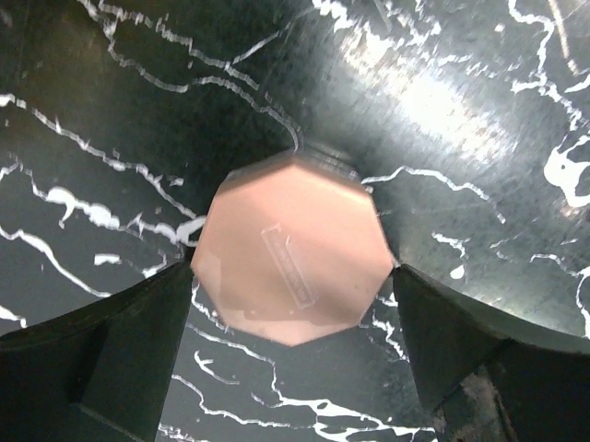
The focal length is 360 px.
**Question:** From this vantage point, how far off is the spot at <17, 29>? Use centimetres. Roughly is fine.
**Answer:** 12 cm.

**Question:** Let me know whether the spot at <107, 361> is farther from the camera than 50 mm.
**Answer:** Yes.

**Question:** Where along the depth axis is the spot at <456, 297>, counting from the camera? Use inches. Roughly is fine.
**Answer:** 4 in.

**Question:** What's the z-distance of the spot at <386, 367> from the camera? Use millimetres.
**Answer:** 176 mm.

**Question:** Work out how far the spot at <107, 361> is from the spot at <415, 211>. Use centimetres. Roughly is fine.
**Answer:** 12 cm.

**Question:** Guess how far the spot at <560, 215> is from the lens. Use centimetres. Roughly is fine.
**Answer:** 14 cm.

